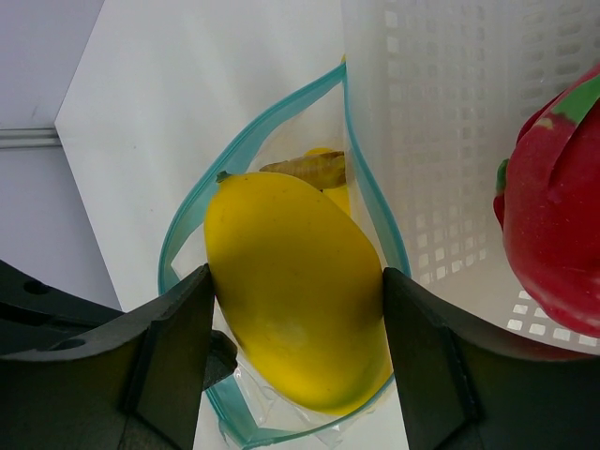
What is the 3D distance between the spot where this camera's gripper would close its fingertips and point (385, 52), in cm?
10.3

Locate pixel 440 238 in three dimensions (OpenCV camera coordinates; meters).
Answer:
(0.072, 0.005, 0.194)

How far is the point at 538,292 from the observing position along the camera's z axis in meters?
0.154

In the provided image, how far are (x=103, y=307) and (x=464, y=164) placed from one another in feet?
0.620

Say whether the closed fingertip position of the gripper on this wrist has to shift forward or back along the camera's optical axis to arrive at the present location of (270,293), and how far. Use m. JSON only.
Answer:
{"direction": "back", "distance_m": 0.027}

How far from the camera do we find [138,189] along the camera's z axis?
1.762 ft

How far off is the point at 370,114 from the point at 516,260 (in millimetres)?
89

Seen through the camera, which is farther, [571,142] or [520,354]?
[571,142]

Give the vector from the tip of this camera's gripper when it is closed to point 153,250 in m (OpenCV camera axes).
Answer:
(-0.223, 0.013, 0.397)

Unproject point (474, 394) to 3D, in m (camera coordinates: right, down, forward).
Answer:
(0.032, 0.031, 0.068)

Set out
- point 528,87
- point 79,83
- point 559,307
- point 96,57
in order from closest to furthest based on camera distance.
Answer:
point 559,307 → point 528,87 → point 96,57 → point 79,83

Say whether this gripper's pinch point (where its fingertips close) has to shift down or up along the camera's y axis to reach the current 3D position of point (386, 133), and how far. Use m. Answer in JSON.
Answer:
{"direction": "up", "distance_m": 0.062}

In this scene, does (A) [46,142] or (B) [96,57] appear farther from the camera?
(A) [46,142]

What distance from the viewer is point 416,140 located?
0.577 ft

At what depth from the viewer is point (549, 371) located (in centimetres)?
4.7

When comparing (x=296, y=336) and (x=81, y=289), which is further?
(x=81, y=289)

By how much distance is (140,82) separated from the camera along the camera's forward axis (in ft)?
1.541

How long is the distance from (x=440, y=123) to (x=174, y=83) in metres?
0.341

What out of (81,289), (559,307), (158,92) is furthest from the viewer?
(81,289)

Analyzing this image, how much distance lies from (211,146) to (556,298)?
1.142ft

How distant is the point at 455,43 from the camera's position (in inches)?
7.30

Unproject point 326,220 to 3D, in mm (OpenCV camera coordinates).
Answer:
(8, -3, 124)

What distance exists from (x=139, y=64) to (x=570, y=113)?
0.483 meters

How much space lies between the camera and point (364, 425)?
34.5 centimetres

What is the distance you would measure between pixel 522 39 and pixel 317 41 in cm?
14.8

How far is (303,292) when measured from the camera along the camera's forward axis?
12.1 centimetres

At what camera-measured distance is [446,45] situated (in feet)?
0.596
